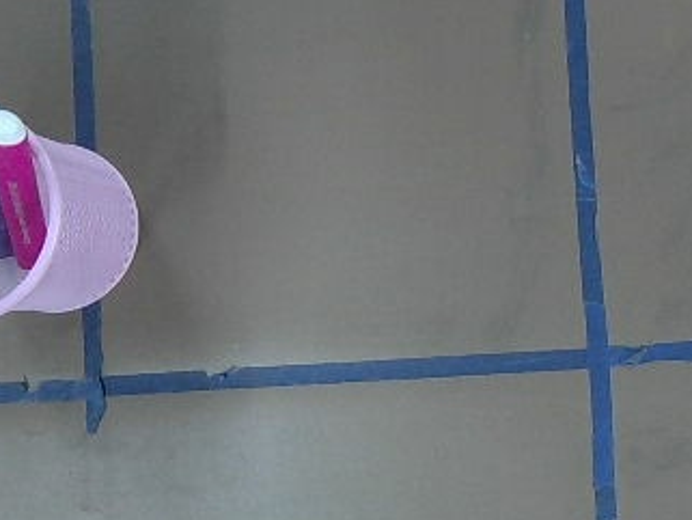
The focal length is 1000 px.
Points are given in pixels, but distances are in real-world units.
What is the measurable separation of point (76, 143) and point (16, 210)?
0.085 m

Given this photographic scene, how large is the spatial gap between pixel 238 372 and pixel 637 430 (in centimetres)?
19.5

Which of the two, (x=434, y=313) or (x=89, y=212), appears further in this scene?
(x=434, y=313)

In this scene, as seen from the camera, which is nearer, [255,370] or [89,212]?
[89,212]

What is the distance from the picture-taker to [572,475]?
47.2 centimetres

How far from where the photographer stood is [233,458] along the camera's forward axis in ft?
1.631

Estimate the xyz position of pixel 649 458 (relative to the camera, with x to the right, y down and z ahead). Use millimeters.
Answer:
(145, 95, 467)

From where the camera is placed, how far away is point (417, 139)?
48.9cm

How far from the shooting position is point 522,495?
0.475 m

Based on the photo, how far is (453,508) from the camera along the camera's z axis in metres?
0.480

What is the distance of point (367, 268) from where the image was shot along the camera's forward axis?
1.609ft

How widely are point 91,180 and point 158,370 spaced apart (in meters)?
0.104

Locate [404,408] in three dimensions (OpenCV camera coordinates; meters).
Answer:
(0.028, 0.072, 0.485)

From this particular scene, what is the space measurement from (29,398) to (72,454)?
0.114 ft

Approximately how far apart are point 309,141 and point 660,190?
0.173 meters

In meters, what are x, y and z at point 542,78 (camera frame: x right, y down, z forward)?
(0.095, -0.088, 0.481)

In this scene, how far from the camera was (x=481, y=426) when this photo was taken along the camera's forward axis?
479 millimetres

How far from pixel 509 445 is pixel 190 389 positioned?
15.8cm

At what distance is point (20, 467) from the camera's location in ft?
1.683

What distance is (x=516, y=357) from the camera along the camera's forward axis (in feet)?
1.568

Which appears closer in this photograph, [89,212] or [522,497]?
[89,212]
